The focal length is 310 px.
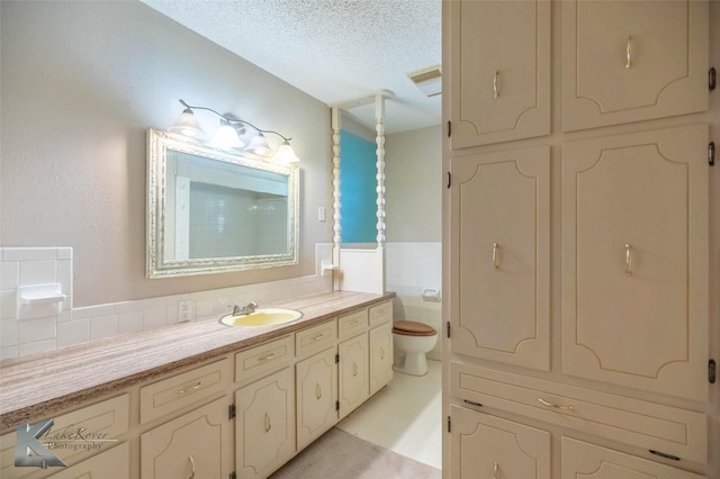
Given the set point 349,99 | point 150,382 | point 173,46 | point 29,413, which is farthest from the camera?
point 349,99

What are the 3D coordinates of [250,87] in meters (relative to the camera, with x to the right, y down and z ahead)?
(-0.77, -1.07, 2.20)

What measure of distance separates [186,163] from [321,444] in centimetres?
194

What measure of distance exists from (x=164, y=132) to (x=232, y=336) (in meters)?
1.16

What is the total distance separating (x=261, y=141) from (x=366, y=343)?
1662 mm

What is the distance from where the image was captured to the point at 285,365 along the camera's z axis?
1.74 m

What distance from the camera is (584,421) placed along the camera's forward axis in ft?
3.28

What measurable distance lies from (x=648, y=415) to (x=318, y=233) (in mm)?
2301

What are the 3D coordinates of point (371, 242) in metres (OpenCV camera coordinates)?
(0.14, 0.03, 3.63)

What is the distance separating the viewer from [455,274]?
4.02ft

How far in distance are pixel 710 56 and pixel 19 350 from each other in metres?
2.51

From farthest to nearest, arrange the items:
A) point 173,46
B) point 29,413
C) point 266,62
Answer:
point 266,62, point 173,46, point 29,413

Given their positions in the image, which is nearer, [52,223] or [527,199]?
[527,199]

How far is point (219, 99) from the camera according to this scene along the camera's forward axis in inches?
79.0

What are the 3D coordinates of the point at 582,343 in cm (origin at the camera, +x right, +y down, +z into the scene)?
(71, 33, 100)

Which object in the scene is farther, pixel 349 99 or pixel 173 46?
pixel 349 99

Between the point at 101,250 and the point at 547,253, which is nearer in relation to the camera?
the point at 547,253

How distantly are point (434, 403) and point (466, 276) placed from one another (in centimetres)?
181

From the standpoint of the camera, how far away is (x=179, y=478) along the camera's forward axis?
4.14 feet

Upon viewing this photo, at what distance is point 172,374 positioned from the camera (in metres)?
1.23

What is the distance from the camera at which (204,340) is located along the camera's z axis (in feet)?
4.90

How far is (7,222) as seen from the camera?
1229mm

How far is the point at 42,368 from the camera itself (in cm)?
117
